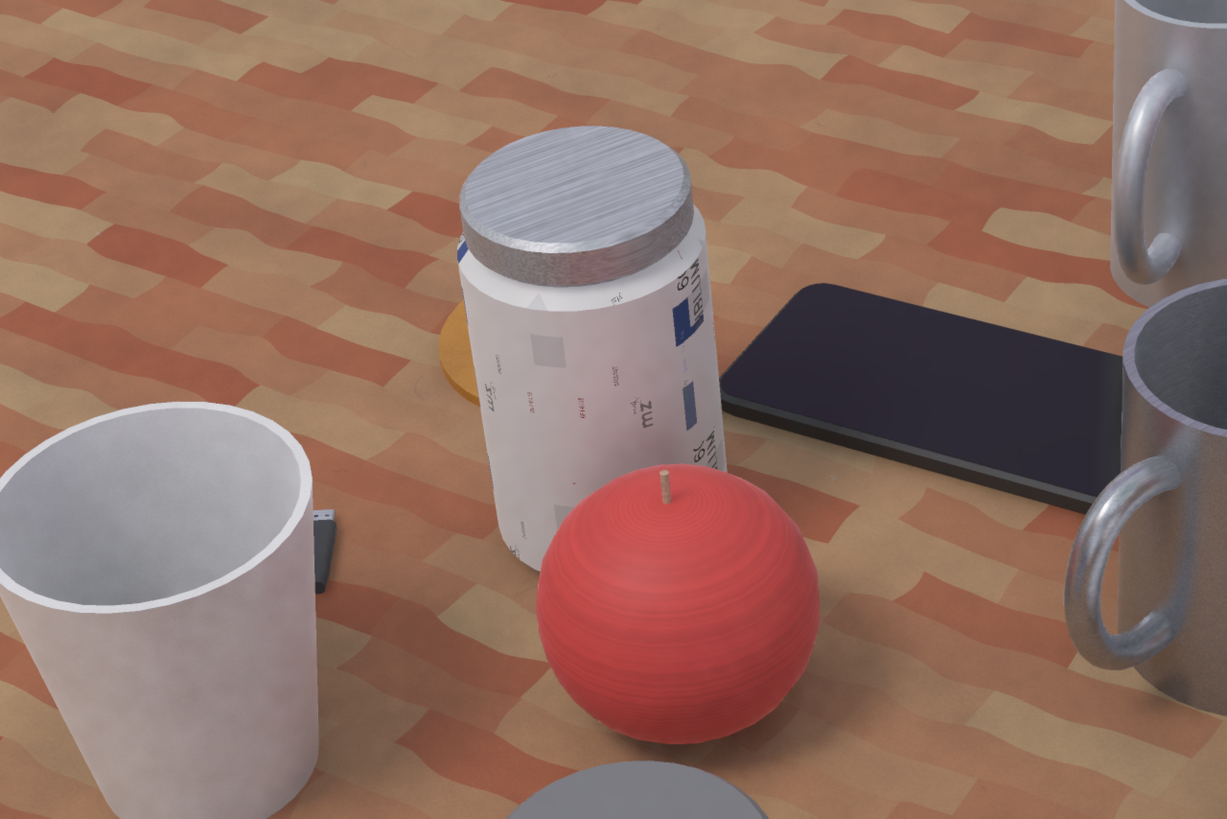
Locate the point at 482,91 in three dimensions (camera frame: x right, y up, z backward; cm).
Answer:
(-5.3, 12.9, -109.2)

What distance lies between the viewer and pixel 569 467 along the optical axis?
801mm

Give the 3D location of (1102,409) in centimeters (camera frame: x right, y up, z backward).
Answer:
(15.9, 0.0, -86.9)

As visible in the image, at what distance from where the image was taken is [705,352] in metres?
0.801

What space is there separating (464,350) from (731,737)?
0.712 feet

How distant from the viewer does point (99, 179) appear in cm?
106.4

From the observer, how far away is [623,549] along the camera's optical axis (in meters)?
0.736

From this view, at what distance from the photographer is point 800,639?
747mm

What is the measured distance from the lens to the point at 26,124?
3.628 ft

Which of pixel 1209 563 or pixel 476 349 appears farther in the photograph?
pixel 476 349

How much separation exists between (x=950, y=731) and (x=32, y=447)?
13.52 inches

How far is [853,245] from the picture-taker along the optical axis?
0.975m

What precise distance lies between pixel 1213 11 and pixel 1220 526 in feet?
0.850

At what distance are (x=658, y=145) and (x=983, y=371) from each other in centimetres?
16.0

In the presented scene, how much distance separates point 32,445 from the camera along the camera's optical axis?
0.924m

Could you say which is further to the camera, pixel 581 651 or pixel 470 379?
pixel 470 379

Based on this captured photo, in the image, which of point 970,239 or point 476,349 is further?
point 970,239
